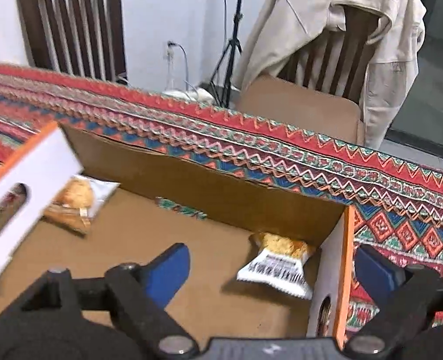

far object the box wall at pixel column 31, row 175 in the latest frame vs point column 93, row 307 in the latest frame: The box wall at pixel column 31, row 175 in the latest frame.
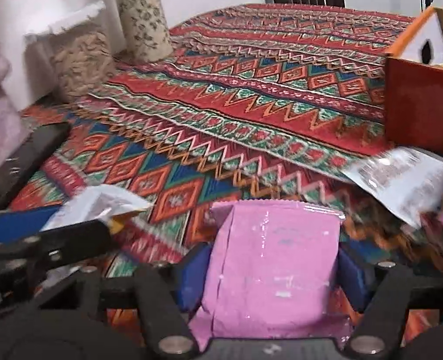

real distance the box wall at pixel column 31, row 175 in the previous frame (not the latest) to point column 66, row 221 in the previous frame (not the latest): 6.4 centimetres.
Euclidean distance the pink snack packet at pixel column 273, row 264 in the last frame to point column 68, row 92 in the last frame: 43.1 centimetres.
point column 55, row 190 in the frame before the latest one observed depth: 33.1 centimetres.
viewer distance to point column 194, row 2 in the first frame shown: 151.9 centimetres.
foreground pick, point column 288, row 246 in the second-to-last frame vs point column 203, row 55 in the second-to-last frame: Point column 288, row 246 in the second-to-last frame.
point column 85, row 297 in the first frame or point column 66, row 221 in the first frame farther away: Point column 66, row 221 in the first frame.
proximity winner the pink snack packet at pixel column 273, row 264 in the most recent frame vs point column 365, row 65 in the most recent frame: The pink snack packet at pixel column 273, row 264 in the most recent frame.
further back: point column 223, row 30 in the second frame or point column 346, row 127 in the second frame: Point column 223, row 30 in the second frame.
